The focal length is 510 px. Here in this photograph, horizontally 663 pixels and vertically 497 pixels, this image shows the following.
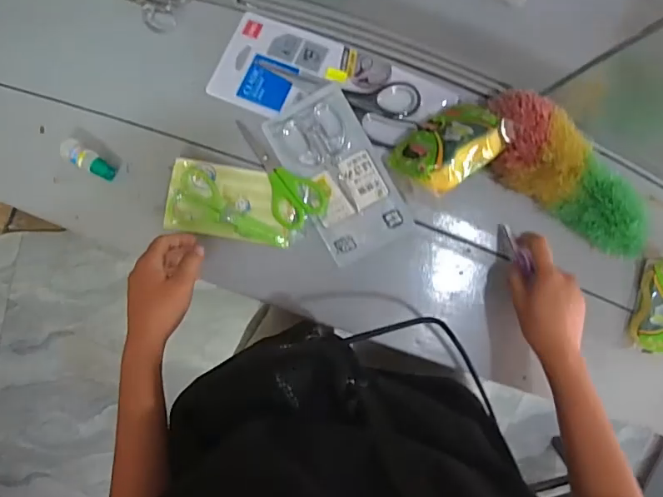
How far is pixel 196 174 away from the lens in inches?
20.56

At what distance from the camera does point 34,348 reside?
135.8cm

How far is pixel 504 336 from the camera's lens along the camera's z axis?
0.55 metres

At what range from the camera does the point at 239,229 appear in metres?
0.53

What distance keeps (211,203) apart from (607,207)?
0.42 metres

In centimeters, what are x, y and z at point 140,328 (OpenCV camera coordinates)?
(-15.8, 6.3, 39.8)

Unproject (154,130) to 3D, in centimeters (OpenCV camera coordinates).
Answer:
(-19.7, -13.3, 53.6)

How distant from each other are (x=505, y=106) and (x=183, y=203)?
1.120 feet

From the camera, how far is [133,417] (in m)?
0.36

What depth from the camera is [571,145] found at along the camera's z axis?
471mm

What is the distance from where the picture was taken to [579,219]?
0.51 metres

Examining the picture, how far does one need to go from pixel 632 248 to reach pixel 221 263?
1.474 feet

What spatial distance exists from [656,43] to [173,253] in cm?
59.5

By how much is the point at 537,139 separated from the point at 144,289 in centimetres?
38.6

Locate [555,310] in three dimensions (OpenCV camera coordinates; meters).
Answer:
(0.202, 0.054, 0.432)

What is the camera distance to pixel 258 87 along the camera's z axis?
0.53 metres

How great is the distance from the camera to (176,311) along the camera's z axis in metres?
0.42
